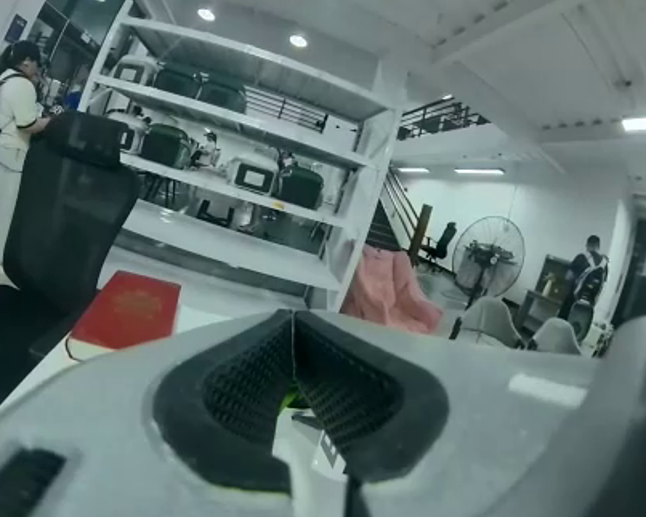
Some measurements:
Query: What's the camera depth reading for the surface at (173,37)?
(a) 24.7 in
(b) 36.0 in
Result: b
Query: How far would I have to move to get from the surface at (432,245) to the surface at (173,37) in a straight line?
(a) 523.9 in
(b) 243.1 in
Result: b
Query: the depth at the surface at (148,152)?
(a) 47.4 in
(b) 33.7 in
Result: a
Query: Report the depth value at the surface at (68,178).
(a) 21.1 in
(b) 10.0 in
Result: a
Query: what is distance between the surface at (93,237) and the surface at (252,168)
(a) 26.3 in
(b) 40.3 in
Result: b
